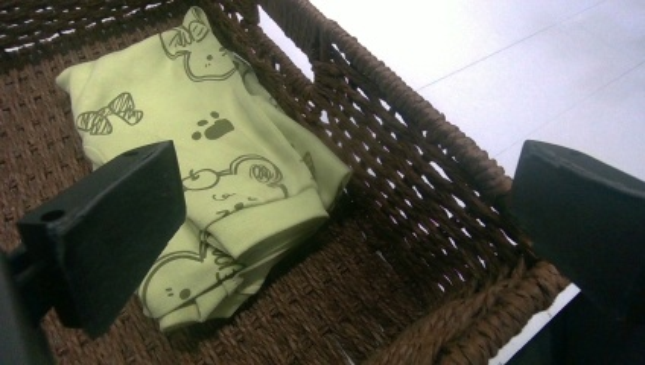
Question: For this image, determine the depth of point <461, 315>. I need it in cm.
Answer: 11.1 cm.

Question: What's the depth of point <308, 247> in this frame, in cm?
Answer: 21.9 cm.

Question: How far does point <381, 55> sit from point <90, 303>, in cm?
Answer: 32.5 cm.

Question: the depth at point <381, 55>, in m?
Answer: 0.330 m.

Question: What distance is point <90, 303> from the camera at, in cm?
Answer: 6.0 cm.

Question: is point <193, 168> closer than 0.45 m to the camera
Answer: Yes.

